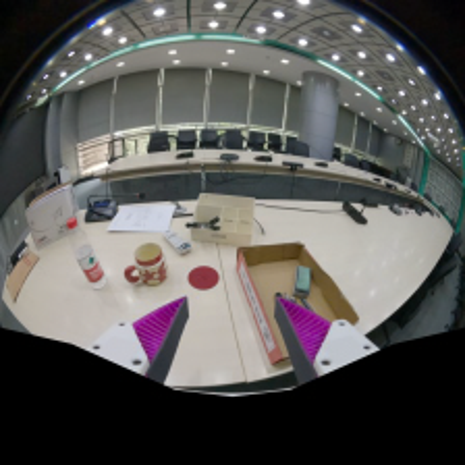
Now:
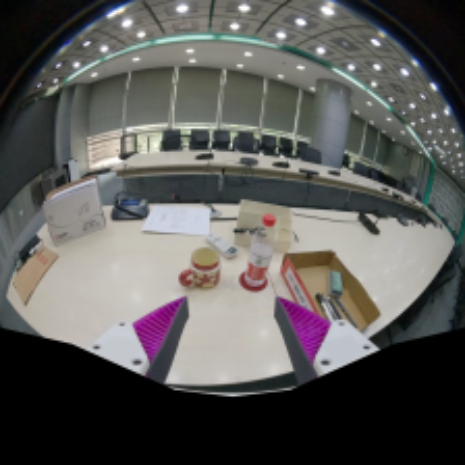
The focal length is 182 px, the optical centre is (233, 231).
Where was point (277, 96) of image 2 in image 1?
[264, 92]
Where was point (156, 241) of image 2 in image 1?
[118, 240]
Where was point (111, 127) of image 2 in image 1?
[99, 133]
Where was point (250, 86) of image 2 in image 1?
[236, 83]
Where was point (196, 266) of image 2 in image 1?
[138, 262]
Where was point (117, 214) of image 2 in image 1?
[89, 217]
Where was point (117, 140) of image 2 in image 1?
[106, 144]
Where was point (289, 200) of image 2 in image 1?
[275, 195]
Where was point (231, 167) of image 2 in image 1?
[210, 163]
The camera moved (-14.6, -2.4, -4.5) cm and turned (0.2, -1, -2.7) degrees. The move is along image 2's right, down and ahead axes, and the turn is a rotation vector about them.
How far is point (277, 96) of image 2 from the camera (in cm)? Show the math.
In image 1: (264, 92)
Lens distortion: too large to triangulate
Depth by eye ≈ 435.3 cm
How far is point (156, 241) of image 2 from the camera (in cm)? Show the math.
In image 1: (118, 240)
Lens distortion: too large to triangulate
Depth by eye ≈ 66.2 cm
